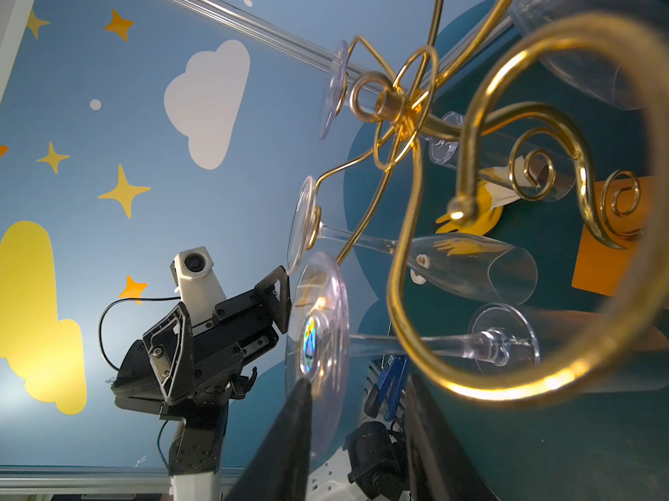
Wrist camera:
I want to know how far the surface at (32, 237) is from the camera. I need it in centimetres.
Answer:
63.4 cm
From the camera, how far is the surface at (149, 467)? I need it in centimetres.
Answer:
71.3 cm
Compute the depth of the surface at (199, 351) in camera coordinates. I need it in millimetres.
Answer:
299 mm
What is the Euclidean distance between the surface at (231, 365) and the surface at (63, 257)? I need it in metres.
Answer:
0.601 m
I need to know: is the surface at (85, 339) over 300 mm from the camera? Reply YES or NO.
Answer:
YES
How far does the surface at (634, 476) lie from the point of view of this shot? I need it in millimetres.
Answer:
255 mm
